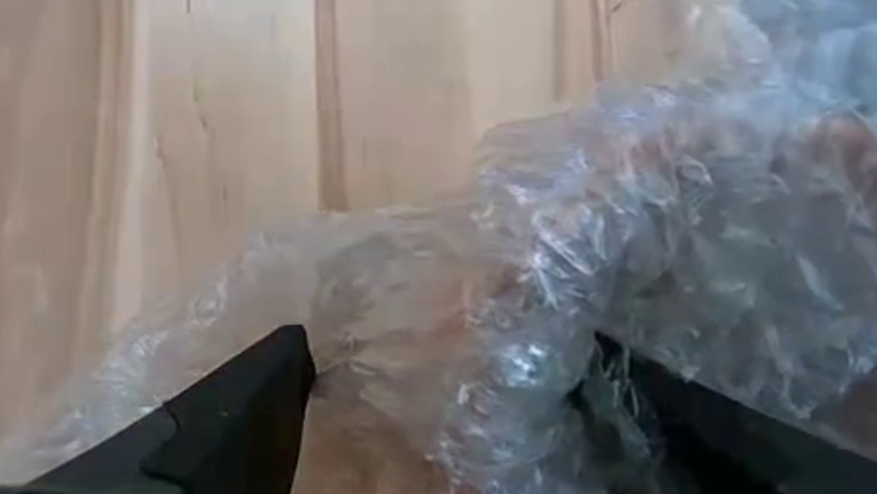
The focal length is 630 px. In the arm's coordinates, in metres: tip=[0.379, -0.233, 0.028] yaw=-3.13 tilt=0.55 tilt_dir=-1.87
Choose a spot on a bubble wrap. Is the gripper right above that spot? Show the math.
Bubble wrap: at (732, 218)
Where the gripper would land: (390, 354)
Gap right in the image ≈ 0.053 m
Gap up in the image ≈ 0.024 m
Image right, in the arm's axes = (cos(yaw), sin(yaw)) = (cos(-3.13), sin(-3.13)) = (-1.000, -0.012)
Image up, in the arm's axes = (-sin(yaw), cos(yaw)) = (0.012, -1.000)
Move = gap right × image right + gap up × image up = 0.053 × (-1.000, -0.012) + 0.024 × (0.012, -1.000) = (-0.053, -0.025) m
Target = tip + move = (0.379, -0.233) + (-0.053, -0.025) = (0.326, -0.258) m
Length of the move = √((-0.053)² + (-0.025)²) = 0.059 m
Lined up (within 0.02 m)? 0.059 ≥ 0.02, so no
